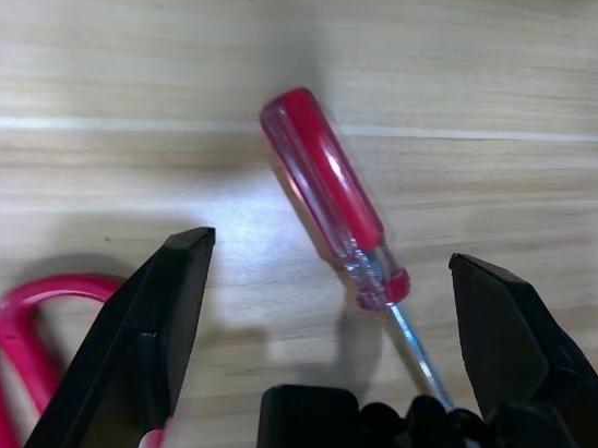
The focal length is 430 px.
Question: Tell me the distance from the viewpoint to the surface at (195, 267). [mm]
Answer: 110 mm.

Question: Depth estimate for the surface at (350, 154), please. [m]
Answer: 0.175 m.

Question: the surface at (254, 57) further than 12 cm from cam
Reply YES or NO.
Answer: YES.

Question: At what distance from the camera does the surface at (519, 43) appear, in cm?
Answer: 19.4 cm.

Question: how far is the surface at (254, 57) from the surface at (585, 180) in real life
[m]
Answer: 0.160 m.

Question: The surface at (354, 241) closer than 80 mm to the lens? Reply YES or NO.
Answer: NO.

